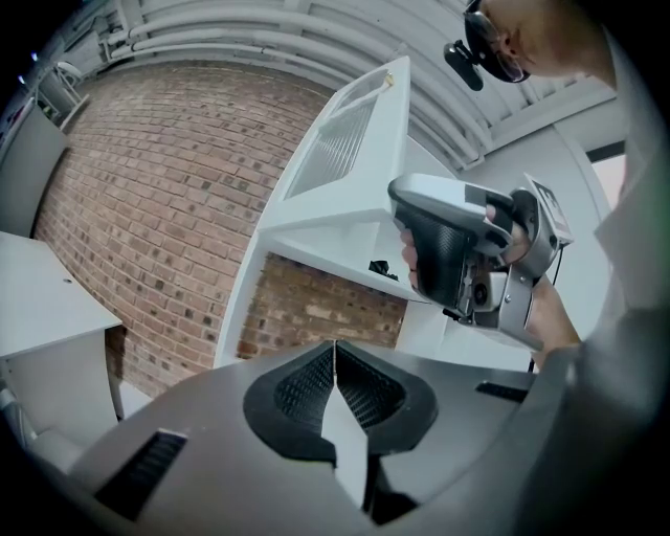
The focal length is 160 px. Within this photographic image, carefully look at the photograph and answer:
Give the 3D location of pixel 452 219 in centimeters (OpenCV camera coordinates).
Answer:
(9.3, -3.6, 10.4)

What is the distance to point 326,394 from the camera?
0.09 m

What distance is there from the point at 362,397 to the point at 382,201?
143mm

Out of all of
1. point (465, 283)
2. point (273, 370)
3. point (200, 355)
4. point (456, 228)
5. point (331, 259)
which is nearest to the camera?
point (273, 370)

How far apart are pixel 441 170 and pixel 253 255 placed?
0.91 meters

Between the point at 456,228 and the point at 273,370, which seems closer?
the point at 273,370

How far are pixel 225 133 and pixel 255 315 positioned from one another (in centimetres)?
91.4

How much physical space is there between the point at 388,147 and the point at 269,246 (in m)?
0.42

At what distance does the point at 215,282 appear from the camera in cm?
55.1

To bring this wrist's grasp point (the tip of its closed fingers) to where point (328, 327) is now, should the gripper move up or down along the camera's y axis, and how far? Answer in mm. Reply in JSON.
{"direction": "down", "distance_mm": 232}

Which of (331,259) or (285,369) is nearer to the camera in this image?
(285,369)

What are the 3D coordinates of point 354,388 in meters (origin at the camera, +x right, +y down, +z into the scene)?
(0.012, 0.076, 0.081)

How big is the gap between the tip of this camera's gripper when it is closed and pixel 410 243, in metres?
0.11

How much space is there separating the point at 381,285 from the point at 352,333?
33.5 centimetres

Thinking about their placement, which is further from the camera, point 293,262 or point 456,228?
point 293,262

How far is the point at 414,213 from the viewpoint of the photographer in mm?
133

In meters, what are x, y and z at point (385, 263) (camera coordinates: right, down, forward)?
(0.209, -0.007, 0.622)

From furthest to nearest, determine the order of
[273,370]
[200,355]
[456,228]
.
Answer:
[200,355]
[456,228]
[273,370]

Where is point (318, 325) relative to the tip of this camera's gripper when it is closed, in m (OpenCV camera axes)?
(-0.076, 0.217, 0.572)

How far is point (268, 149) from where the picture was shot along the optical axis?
65.1cm

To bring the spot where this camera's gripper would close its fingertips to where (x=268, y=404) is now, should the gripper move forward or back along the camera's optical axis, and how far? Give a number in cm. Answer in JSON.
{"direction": "back", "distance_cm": 6.8}

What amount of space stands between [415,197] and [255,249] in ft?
1.14

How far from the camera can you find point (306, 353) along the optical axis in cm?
8.5

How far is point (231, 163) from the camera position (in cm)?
58.7

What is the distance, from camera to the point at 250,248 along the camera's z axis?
0.33 metres

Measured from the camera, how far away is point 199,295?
52.4 cm

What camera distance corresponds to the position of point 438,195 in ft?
0.33
